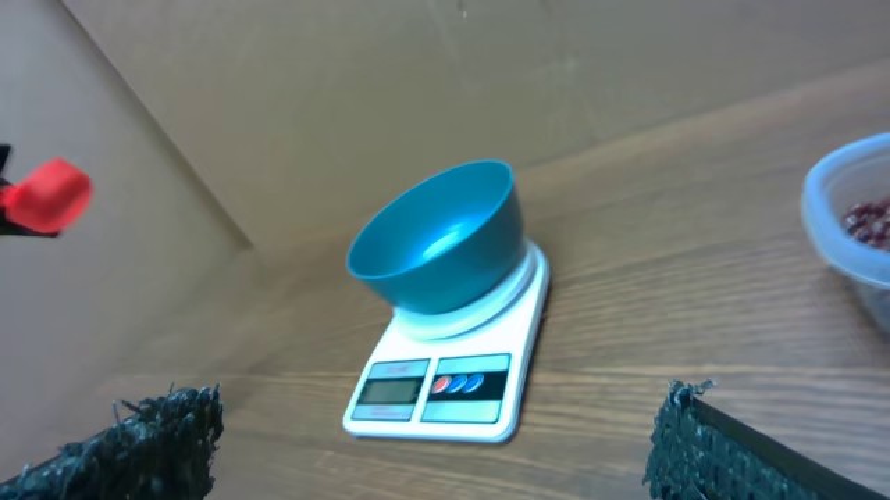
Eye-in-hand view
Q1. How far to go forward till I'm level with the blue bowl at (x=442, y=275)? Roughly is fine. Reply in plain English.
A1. Roughly 23 centimetres ahead of the tips.

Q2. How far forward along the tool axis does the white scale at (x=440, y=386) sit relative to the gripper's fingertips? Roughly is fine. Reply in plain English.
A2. 20 centimetres forward.

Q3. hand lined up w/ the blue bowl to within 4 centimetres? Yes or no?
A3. No

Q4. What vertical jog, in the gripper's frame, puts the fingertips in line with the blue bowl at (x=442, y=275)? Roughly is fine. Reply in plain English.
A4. Shift 9 centimetres down.

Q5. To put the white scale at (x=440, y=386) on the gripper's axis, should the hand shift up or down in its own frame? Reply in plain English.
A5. Move the gripper down.

